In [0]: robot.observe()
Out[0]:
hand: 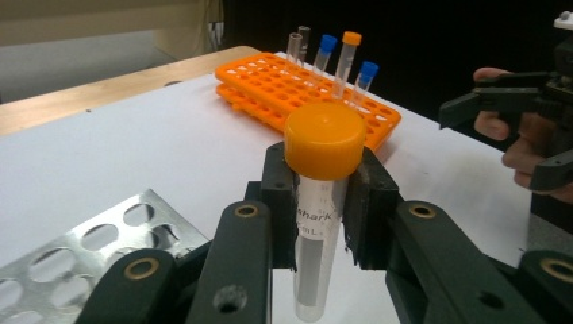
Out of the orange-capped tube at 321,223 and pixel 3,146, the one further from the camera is pixel 3,146.
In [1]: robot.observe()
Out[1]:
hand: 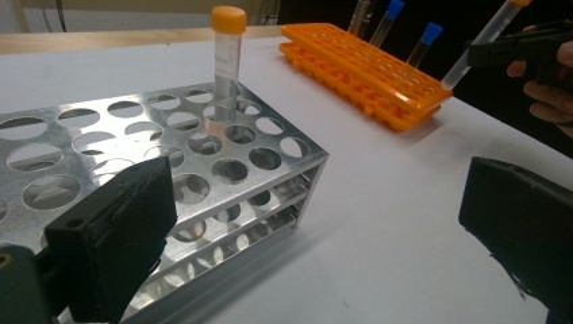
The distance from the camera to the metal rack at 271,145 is 17 cm.
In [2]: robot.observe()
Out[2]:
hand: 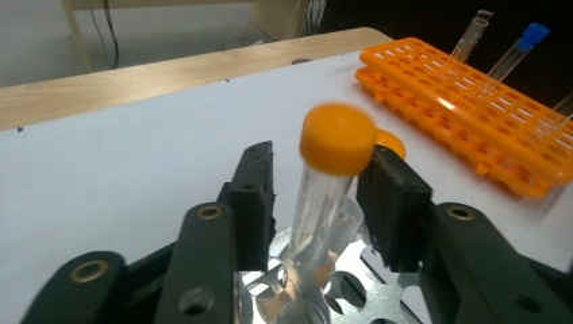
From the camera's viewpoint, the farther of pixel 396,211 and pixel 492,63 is pixel 492,63.
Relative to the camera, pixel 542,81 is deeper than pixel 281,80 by 50 cm.
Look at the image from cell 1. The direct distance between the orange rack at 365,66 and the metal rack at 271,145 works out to 28 cm.
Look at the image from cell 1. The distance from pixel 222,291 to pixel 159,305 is 3 cm.
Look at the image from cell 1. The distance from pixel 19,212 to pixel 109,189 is 7 cm.
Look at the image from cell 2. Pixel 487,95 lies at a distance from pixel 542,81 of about 78 cm.
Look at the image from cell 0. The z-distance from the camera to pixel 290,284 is 24 cm.
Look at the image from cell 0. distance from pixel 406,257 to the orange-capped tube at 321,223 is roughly 3 cm
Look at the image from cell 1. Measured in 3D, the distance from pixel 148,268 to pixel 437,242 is 25 cm.
